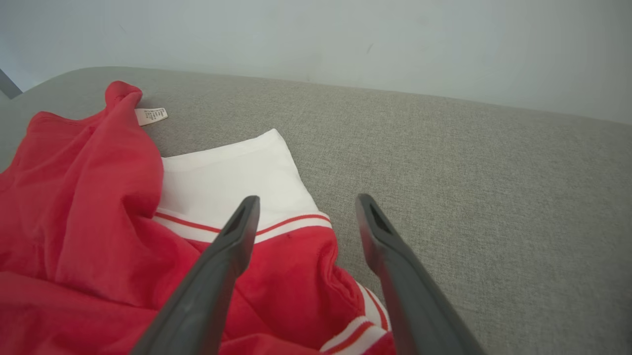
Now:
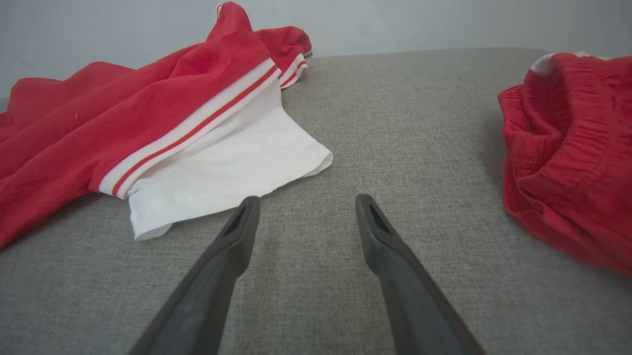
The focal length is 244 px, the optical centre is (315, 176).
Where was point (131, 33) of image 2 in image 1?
[228, 23]
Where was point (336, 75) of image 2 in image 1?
[453, 143]
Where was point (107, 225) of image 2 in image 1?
hidden
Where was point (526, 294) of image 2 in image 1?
out of view
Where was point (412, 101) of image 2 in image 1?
[551, 217]
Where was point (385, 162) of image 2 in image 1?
[517, 317]
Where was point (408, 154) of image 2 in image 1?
[545, 310]
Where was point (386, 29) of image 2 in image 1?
[504, 67]
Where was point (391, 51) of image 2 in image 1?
[502, 91]
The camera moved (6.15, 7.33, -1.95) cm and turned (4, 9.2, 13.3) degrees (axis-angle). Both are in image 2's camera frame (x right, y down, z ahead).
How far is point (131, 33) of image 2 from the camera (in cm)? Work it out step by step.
Same point in image 1: (228, 23)
Lens distortion: too large to triangulate
Depth ≈ 46.9 cm
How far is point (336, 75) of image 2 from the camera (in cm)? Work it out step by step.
Same point in image 1: (453, 143)
Lens distortion: small
With the camera's turn undone = (453, 143) rotated by (-4, -9.2, -13.3) degrees = (396, 138)
Disparity in y = 138 − 75 = 63 px
Pixels from centre = 138 − 176 = -38 px
Depth = (focal length × move down − pixels from centre × move ahead) ÷ disparity = (244 × 7.33 − (-38) × (-1.95)) ÷ 63 = (1788.52 − 74.1) ÷ 63 = 1714.42 ÷ 63 = 27.2 cm
